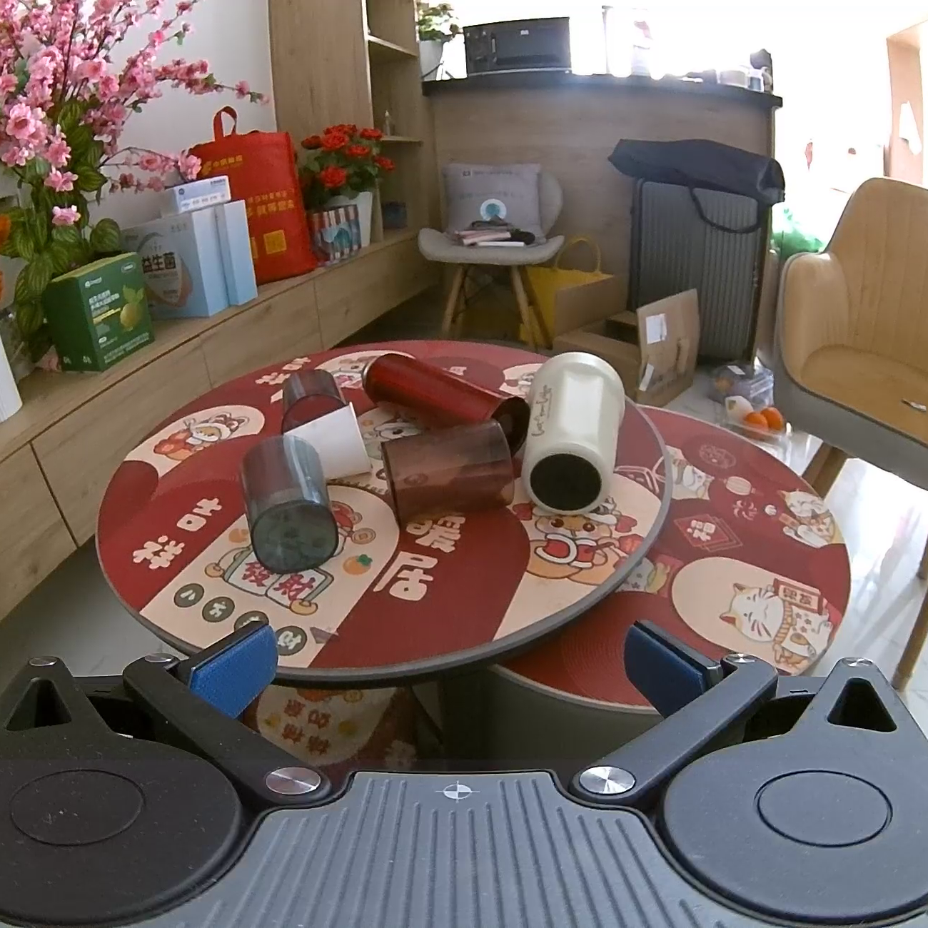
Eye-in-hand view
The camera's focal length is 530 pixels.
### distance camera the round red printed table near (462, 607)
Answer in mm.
334mm.

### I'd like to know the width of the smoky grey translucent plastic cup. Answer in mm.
57mm.

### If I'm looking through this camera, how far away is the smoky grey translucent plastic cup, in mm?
332mm.

